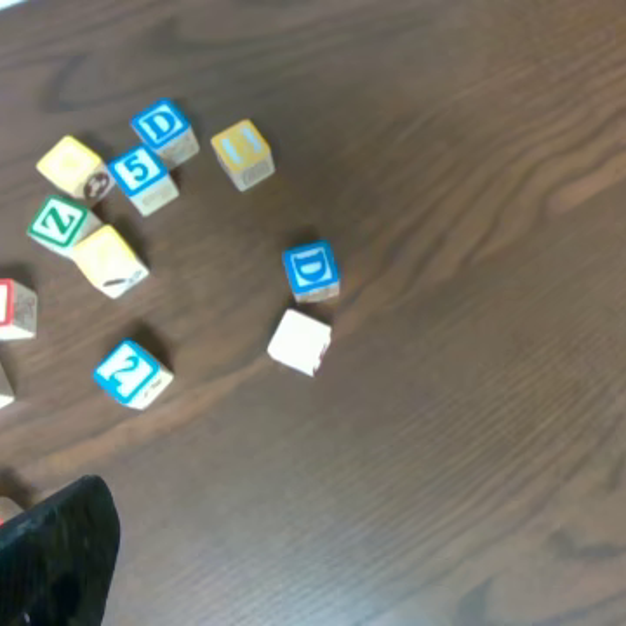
Prompt: If the pale yellow-faced cube @ (244,155) and the blue-faced cube @ (133,376) were swept leftward together in the camera's view, which of the blue-faced cube @ (133,376) or the pale yellow-faced cube @ (244,155) would be at the back, liable to be bumped from behind?
A. the blue-faced cube B. the pale yellow-faced cube
Response: B.

Prompt: Which direction, right or left in the image, do you nudge the blue-faced cube @ (133,376) to move it nearer the blue-printed wooden cube @ (310,259)?
A. left B. right
Response: B.

Prompt: Scanning this photo from top to bottom, which of the blue-printed wooden cube @ (310,259) or the blue-faced cube @ (133,376) do you reach last?
A. the blue-faced cube B. the blue-printed wooden cube
Response: A.

